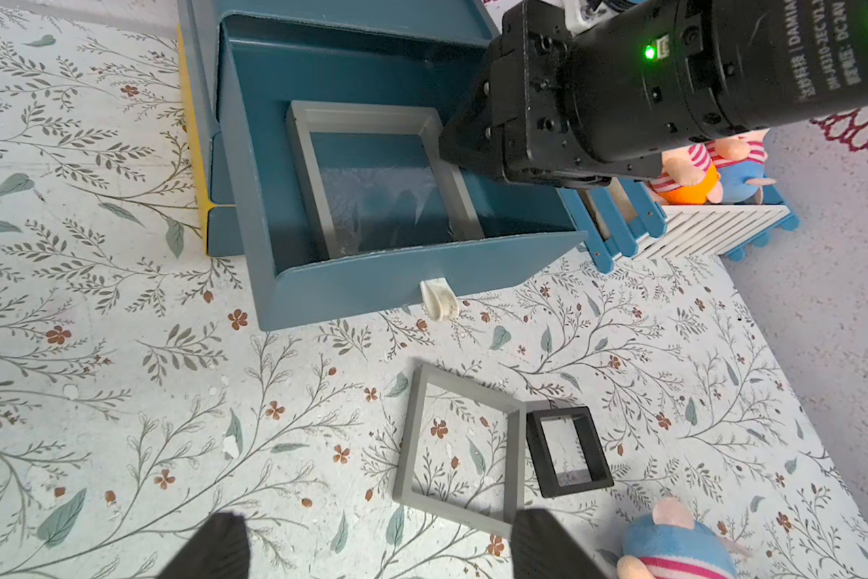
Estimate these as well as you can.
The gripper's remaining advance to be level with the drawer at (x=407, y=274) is 14.0 centimetres.
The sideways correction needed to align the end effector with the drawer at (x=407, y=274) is 0.8 centimetres right.
